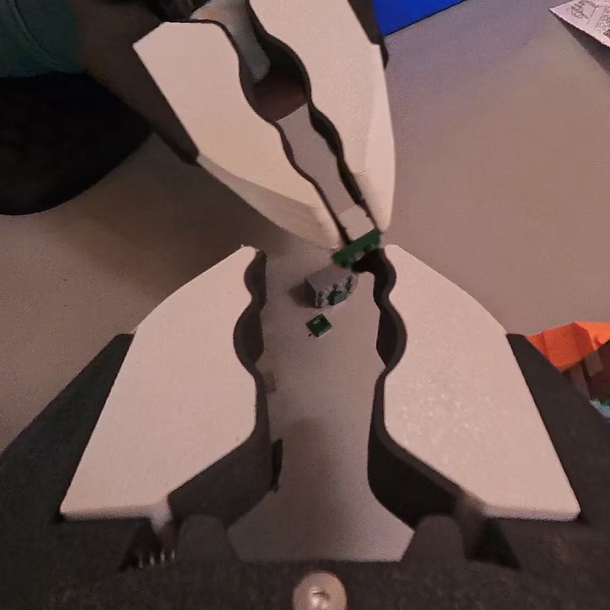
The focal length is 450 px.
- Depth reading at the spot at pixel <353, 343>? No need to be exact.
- 21 cm
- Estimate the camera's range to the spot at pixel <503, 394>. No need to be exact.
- 8 cm
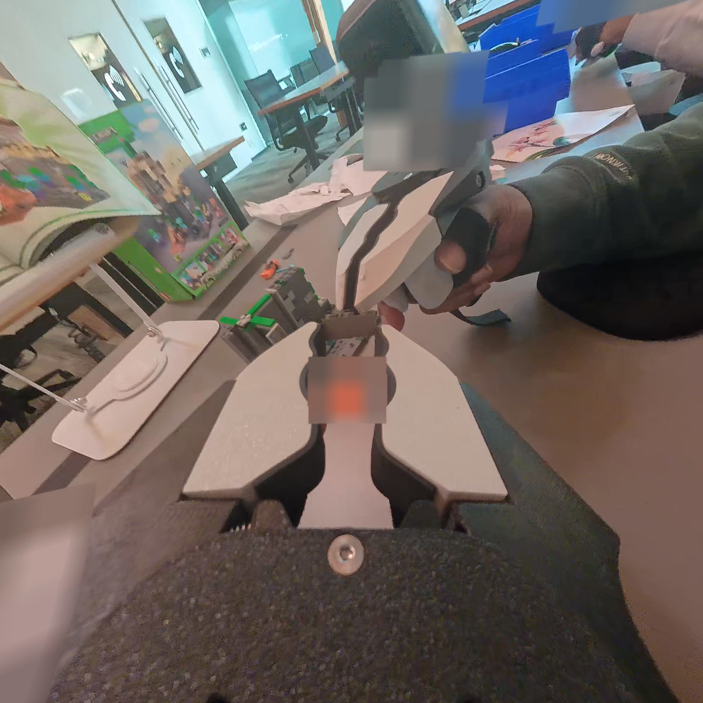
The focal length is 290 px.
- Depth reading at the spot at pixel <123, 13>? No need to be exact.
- 365 cm
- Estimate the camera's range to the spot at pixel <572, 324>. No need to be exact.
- 25 cm
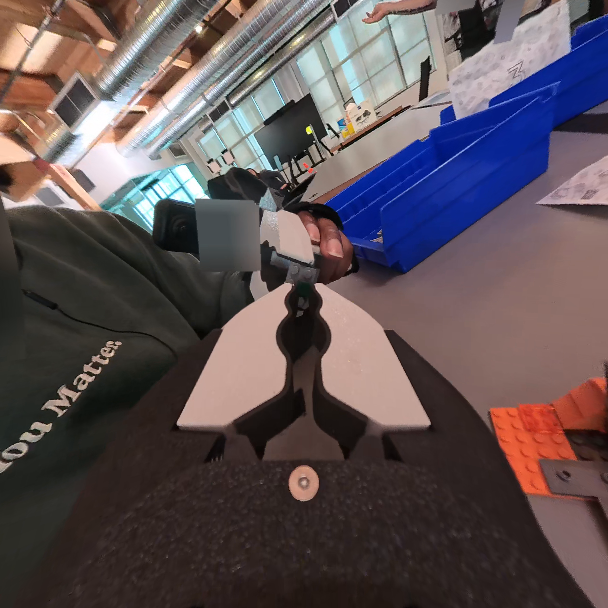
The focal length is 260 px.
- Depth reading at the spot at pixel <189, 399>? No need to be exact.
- 7 cm
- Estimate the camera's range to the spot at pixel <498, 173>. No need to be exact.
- 34 cm
